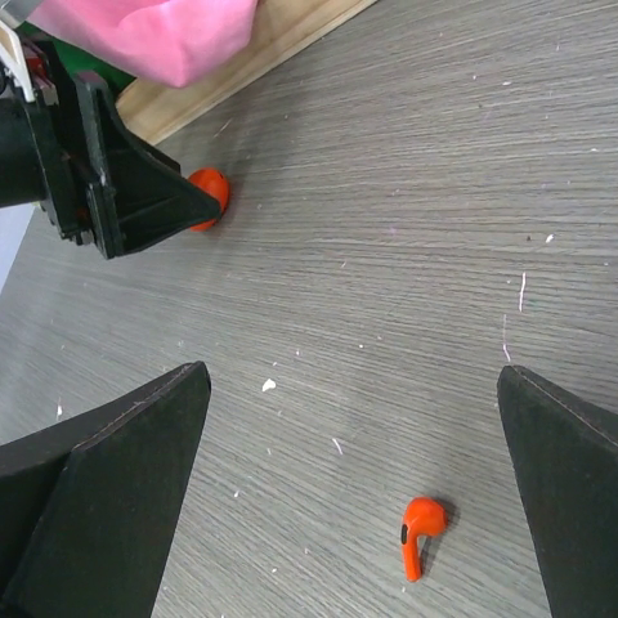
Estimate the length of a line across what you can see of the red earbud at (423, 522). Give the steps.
Real size ≈ 2.6 cm
Endpoints: (404, 561), (434, 501)
Apparent size = √((434 − 404)² + (561 − 501)²) = 67 px
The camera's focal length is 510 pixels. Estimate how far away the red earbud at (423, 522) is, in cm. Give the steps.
Depth = focal length × real size / apparent size = 510 × 2.6 / 67 = 19.8 cm
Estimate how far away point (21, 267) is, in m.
0.650
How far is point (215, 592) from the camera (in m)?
0.269
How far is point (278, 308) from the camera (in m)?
0.305
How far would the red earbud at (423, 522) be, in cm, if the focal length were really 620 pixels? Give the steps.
Depth = focal length × real size / apparent size = 620 × 2.6 / 67 = 24.1 cm
